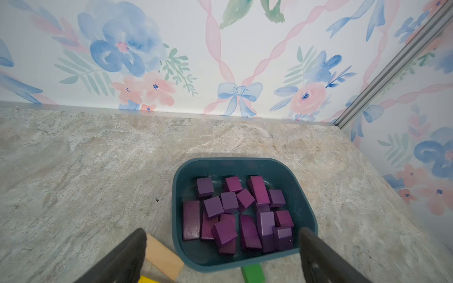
**Question:** Zoomed in at the top of this image and scrolling down, which of the green cube at 252,271 or the purple brick at 191,206 comes into view first?
A: the purple brick B: the green cube
**Answer:** A: the purple brick

**Question:** Taking the top-left corner as the origin, which would have the minimum y pixel coordinate, the purple brick at 191,206 or the green cube at 252,271?
A: the purple brick B: the green cube
**Answer:** A: the purple brick

**Question:** If the left side of the image is trimmed away right up to the gripper, is the green cube at 252,271 removed?
A: yes B: no
**Answer:** B: no

**Question:** To push the green cube at 252,271 toward the gripper, which side of it should your hand go on, left or right, as seen from the camera?
A: left B: right
**Answer:** B: right

